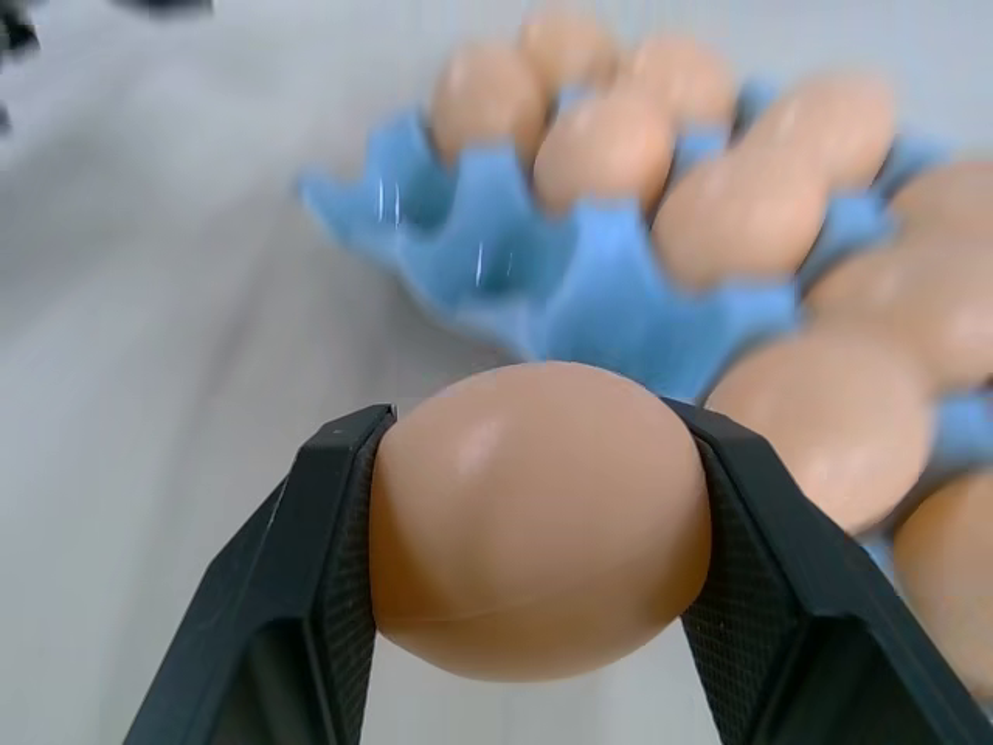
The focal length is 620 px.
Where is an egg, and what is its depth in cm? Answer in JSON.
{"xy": [539, 511], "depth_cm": 6.9}
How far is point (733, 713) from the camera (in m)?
0.068
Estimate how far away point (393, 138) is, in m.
0.193
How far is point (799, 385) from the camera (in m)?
0.116
